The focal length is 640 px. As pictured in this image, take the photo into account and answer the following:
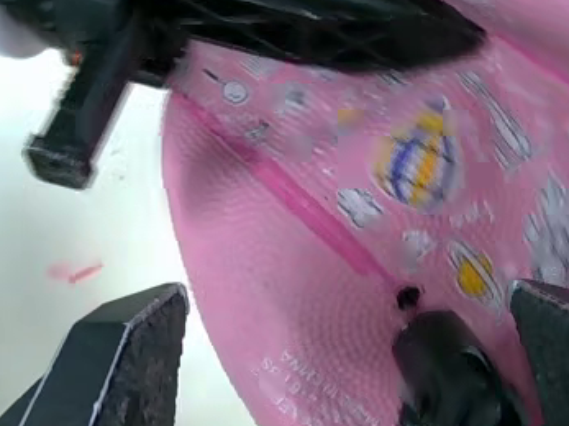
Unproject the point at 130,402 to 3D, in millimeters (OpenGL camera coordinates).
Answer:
(-17, -21, -71)

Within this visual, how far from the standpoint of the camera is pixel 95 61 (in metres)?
0.138

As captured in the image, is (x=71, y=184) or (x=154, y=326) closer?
(x=154, y=326)

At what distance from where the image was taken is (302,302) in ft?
0.512

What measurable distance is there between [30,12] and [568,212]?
0.401 feet

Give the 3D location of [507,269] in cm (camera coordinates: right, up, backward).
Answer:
(5.1, -1.3, -14.6)

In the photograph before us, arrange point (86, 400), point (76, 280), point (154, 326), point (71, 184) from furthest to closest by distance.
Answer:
point (76, 280) > point (71, 184) > point (154, 326) > point (86, 400)

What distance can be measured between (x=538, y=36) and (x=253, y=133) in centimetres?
7.0

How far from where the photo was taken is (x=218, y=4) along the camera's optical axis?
14.0cm

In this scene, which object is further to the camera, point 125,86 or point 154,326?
point 125,86

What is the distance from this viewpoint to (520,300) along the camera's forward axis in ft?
0.349

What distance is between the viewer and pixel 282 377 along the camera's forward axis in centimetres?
15.4

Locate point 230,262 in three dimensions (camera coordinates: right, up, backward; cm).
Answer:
(-1.4, -1.3, -16.4)

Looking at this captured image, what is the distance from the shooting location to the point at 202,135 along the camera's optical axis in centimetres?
16.5

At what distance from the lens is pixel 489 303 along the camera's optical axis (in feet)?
0.476

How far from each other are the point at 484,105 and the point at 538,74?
15 mm

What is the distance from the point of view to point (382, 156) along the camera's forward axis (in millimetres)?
157

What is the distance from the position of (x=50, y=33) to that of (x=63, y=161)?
0.033m

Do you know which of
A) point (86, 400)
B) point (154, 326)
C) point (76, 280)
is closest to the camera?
point (86, 400)

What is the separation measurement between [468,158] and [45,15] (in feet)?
0.322

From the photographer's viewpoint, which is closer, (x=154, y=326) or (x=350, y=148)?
(x=154, y=326)

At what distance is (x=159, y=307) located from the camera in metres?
0.091

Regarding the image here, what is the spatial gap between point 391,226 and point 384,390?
38 millimetres
